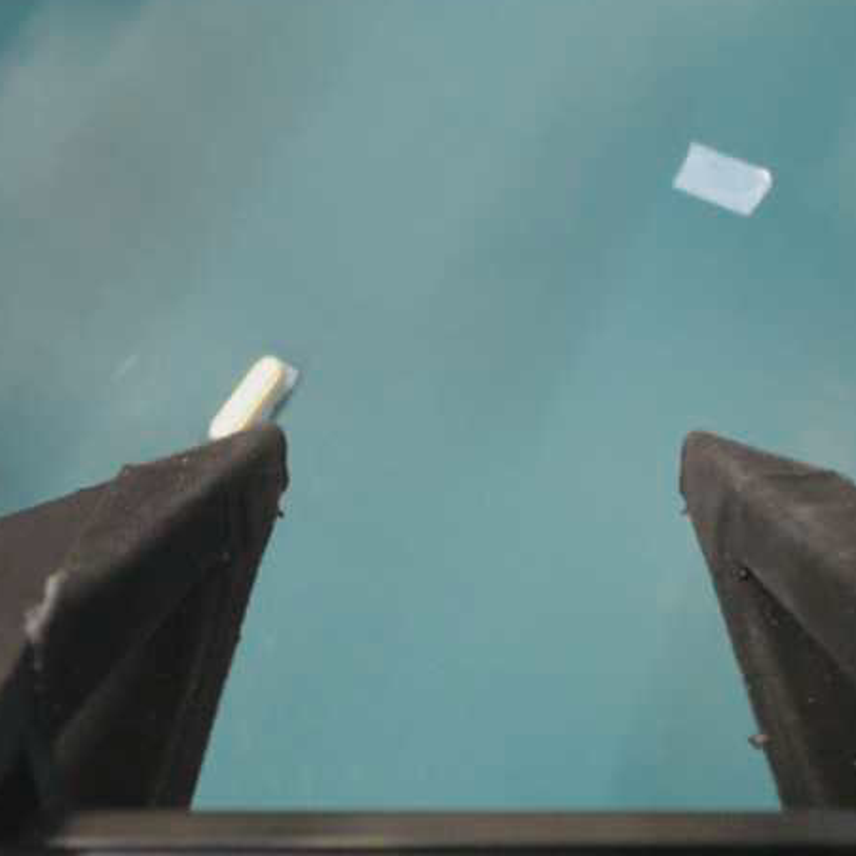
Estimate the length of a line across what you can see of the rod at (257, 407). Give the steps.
Actual size: about 1.4 cm
Edge pixels: (231, 389), (277, 421)
Size in the image = sqrt((277 - 231)^2 + (421 - 389)^2) = 56 px
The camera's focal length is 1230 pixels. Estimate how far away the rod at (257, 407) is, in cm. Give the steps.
Distance = focal length * actual size / size in the image = 1230 * 1.4 / 56 = 30.8 cm
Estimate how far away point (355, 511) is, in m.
0.311
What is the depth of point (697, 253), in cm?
36.3
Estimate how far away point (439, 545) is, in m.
0.313
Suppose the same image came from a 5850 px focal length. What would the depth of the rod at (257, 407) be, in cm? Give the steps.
Distance = focal length * actual size / size in the image = 5850 * 1.4 / 56 = 146.2 cm
